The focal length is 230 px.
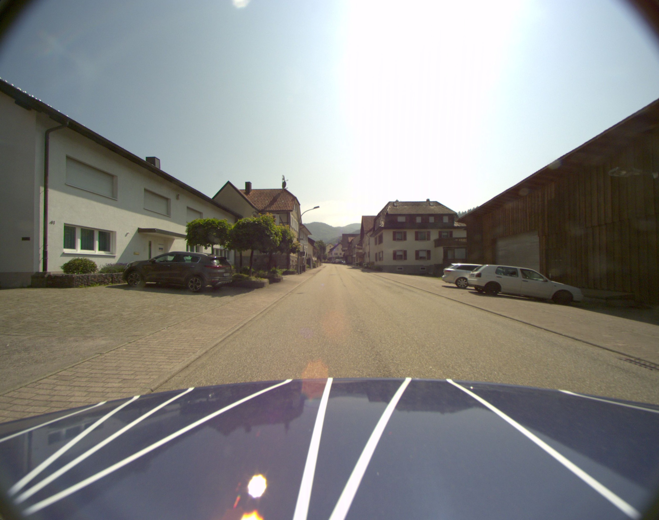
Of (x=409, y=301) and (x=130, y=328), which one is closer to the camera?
(x=130, y=328)

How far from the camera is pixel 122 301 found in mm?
7722

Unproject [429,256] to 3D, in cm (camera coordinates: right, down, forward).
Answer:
(1520, -102, 3579)

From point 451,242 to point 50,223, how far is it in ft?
124

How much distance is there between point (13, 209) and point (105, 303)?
18.7 feet

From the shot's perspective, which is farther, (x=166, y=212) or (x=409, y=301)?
(x=166, y=212)

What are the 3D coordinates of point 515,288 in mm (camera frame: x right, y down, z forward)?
(7909, 1099, 9889)

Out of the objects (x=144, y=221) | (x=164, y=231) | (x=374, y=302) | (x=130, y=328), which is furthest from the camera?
(x=164, y=231)

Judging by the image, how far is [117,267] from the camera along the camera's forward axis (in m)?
10.8

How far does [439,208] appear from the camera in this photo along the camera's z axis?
37.7m

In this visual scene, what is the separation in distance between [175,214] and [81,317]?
40.0ft

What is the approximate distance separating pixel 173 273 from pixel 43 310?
3.55 metres

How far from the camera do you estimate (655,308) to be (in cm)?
857

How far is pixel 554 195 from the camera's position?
1315 centimetres

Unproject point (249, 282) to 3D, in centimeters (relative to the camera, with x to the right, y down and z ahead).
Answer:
(-426, 105, 1215)

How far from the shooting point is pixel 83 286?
29.4 feet

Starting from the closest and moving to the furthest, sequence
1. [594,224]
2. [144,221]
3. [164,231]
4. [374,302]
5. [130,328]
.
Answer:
1. [130,328]
2. [374,302]
3. [594,224]
4. [144,221]
5. [164,231]

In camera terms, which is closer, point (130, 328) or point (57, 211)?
point (130, 328)

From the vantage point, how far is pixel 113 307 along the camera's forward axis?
6.98 metres

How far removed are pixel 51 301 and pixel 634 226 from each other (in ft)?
68.8

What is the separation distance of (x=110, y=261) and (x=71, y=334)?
27.6ft

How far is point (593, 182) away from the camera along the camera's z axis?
10.8 metres

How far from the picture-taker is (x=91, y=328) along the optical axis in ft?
18.0
